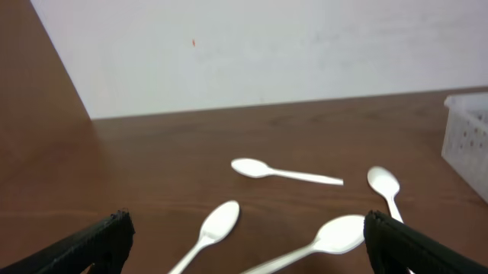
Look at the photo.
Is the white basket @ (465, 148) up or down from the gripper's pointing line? In gripper coordinates, pointing straight at the white basket @ (465, 148) requires the gripper to move down.
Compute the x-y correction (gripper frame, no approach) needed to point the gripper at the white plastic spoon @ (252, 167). You'd move 1.0 centimeters to the right and 14.2 centimeters down.
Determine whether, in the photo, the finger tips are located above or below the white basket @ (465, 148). The finger tips appear below the white basket @ (465, 148) in the photo.
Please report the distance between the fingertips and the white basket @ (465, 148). The fingertips are 34.4 centimeters from the white basket.
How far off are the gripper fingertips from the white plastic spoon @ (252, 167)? Close to 29.4 centimeters.
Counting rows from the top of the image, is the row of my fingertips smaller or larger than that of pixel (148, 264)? The row number is smaller for the fingertips.
